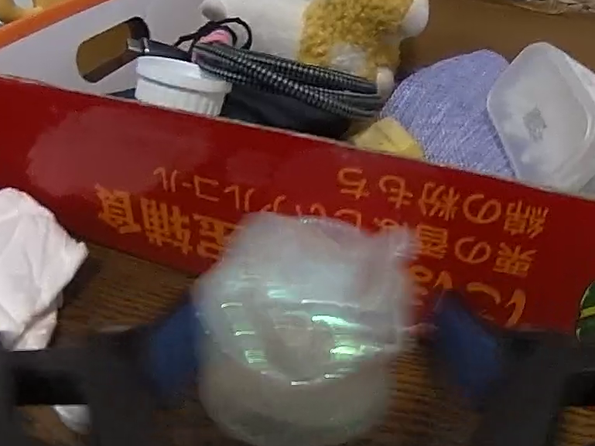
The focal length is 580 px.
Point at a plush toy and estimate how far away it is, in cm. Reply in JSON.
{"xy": [371, 1], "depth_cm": 28.2}
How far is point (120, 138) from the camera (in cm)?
18.1
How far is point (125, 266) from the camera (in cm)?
21.1
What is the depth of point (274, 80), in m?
0.22
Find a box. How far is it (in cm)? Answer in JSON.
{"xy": [152, 183], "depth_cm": 18.7}
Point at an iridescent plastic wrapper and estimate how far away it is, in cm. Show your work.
Pixel: (303, 308)
Endpoints: (202, 324), (400, 345)
Size in pixels = sqrt((400 - 202)**2 + (345 - 324)**2) = 199 px
Real size ~ 4.0 cm
Depth = focal length * real size / size in pixels = 580 * 4.0 / 199 = 11.7 cm
